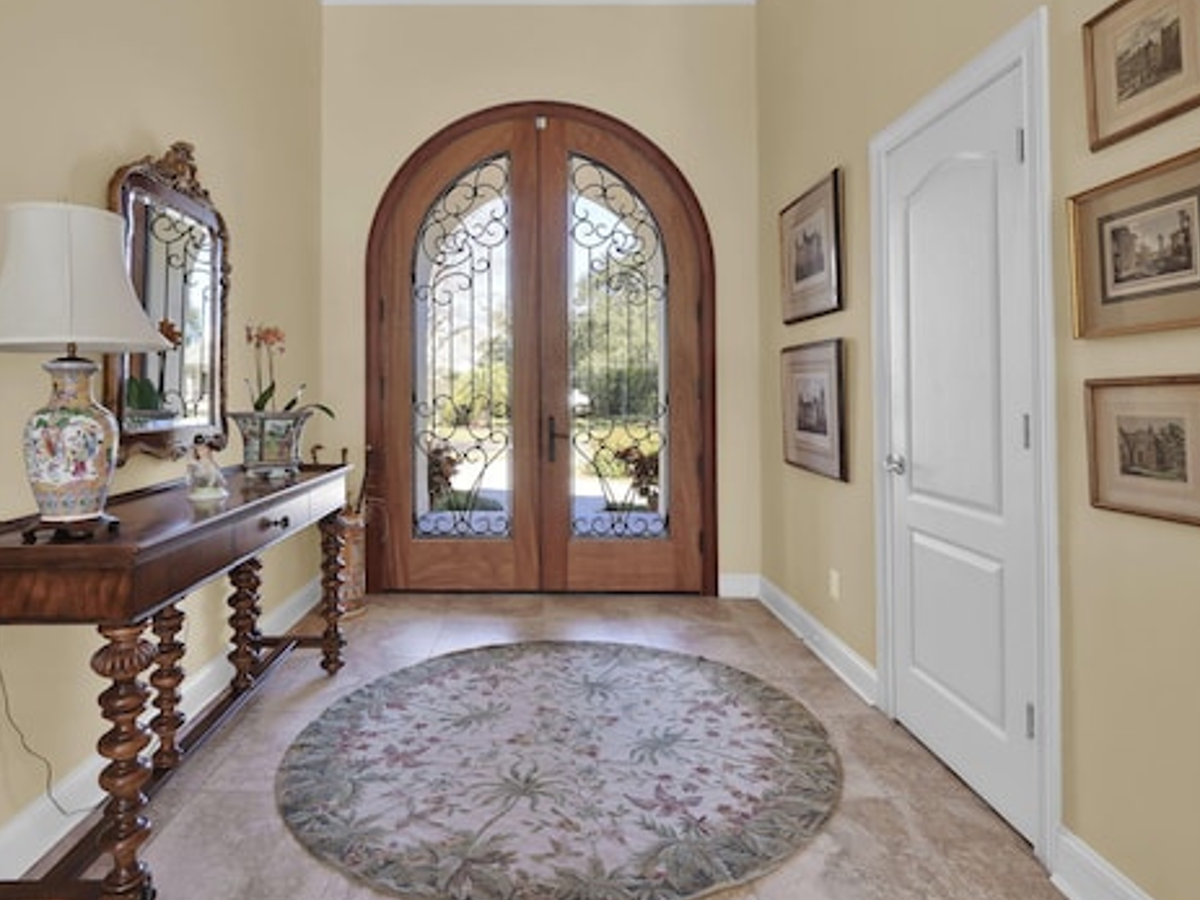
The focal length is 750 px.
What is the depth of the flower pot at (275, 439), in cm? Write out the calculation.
Edge pixels: (229, 416), (311, 416)
True size: about 31.9 cm
Apparent size = 311 - 229 = 82 px
Depth = focal length * true size / apparent size = 750 * 31.9 / 82 = 291.8 cm
